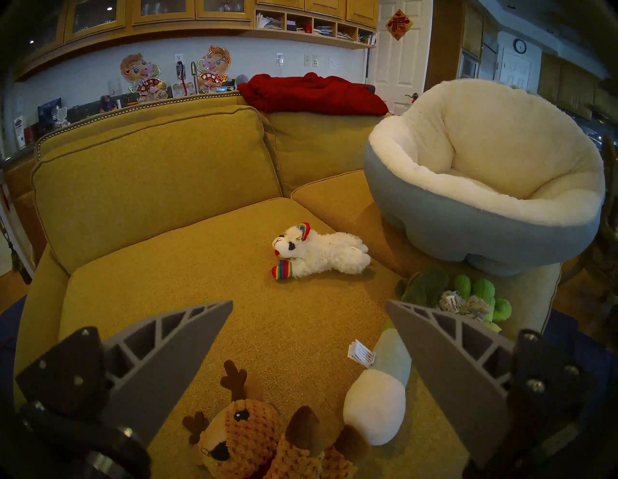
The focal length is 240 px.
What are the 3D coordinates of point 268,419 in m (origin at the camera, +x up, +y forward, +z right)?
(-0.142, 0.168, -0.031)

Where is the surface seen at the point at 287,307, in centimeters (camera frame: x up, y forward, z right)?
(-9.8, 33.1, -2.9)

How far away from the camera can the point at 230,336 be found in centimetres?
29.1

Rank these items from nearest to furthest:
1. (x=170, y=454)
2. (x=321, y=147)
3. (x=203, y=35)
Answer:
(x=170, y=454), (x=321, y=147), (x=203, y=35)

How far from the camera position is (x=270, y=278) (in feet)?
1.241

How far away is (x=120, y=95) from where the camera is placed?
1.364 m

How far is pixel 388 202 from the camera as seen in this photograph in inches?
15.63

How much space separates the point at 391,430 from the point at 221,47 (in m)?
2.346

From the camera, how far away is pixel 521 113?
14.43 inches

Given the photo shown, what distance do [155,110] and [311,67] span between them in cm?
206.1

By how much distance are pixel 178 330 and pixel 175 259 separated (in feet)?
1.326

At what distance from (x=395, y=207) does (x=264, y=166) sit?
45.1 cm

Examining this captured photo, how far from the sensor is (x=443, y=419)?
0.209m

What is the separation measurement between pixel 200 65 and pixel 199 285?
6.552ft

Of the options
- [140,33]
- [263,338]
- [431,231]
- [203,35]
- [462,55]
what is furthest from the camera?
[462,55]

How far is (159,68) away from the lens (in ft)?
4.756

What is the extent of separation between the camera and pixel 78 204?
0.439 metres

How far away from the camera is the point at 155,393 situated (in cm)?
6.0

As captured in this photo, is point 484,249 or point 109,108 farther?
point 109,108

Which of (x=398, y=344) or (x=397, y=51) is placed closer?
(x=398, y=344)

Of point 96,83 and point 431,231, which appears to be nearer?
point 431,231

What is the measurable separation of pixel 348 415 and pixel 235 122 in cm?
69.1

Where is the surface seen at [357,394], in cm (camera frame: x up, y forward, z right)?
(-13.9, 19.7, 4.4)
